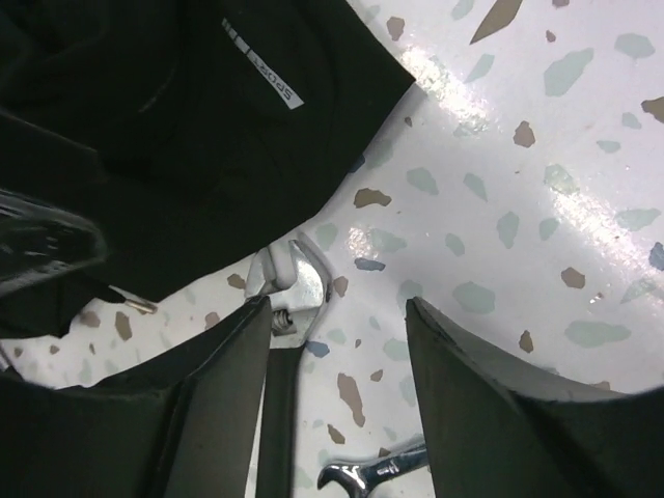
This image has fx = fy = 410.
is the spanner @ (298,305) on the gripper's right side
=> No.
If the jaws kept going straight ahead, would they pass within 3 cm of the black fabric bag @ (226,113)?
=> No.
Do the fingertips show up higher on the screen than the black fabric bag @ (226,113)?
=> No.
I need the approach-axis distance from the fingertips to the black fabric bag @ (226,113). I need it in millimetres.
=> 122
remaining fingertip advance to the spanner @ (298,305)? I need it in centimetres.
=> 4
